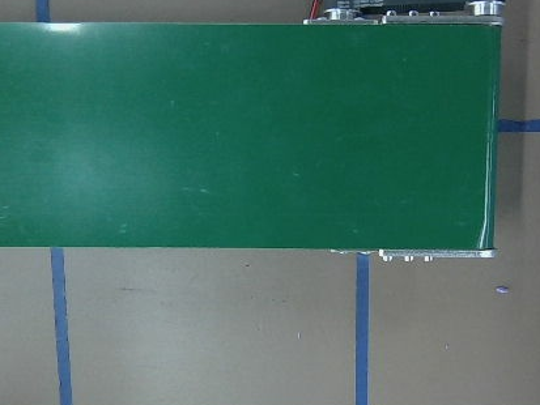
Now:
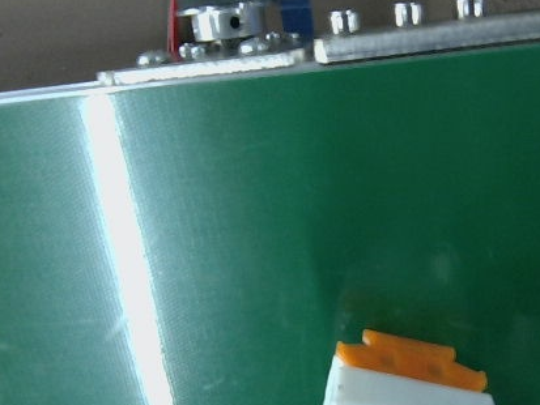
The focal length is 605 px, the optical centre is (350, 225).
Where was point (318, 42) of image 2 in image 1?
[383, 15]
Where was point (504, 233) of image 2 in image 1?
[441, 94]
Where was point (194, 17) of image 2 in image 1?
[331, 12]
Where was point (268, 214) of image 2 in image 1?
[355, 77]
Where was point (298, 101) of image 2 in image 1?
[373, 36]
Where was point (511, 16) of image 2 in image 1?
[448, 16]
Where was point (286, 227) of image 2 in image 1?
[361, 83]
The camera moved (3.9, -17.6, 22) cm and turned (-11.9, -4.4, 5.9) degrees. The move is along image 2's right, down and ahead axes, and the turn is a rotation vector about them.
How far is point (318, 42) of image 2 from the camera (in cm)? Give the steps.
Same point in image 1: (383, 15)
Lens distortion: small
With the camera's turn undone = (383, 15) rotated by (11.9, 4.4, -5.9) degrees = (405, -146)
Parallax in y = -146 − 42 = -188 px
Pixels from centre = -146 − 225 = -371 px
Depth = (focal length × move down − pixels from centre × move ahead) ÷ parallax = (605 × (-17.6) − (-371) × 22) ÷ (-188) = (-10648 − (-8162)) ÷ (-188) = -2486 ÷ (-188) = 13.2 cm
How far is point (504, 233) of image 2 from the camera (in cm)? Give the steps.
Same point in image 1: (441, 94)
Lens distortion: small
With the camera's turn undone = (441, 94) rotated by (11.9, 4.4, -5.9) degrees = (476, -61)
Parallax in y = -61 − 233 = -294 px
Pixels from centre = -61 − 225 = -286 px
Depth = (focal length × move down − pixels from centre × move ahead) ÷ parallax = (605 × (-17.6) − (-286) × 22) ÷ (-294) = (-10648 − (-6292)) ÷ (-294) = -4356 ÷ (-294) = 14.8 cm
